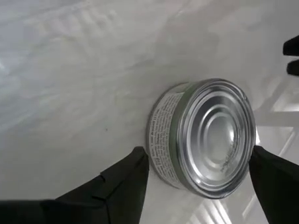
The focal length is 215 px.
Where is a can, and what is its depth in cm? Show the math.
Location: (206, 138)
Opposite edges: (186, 189), (214, 79)
Apparent span = √((214 − 186)² + (189 − 79)²) = 114 px
Real span ≈ 7.2 cm
Distance = focal length × real span ÷ apparent span = 215 × 7.2 ÷ 114 = 13.6 cm
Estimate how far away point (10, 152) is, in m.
0.100
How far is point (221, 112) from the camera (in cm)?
14.2
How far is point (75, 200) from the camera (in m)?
0.057
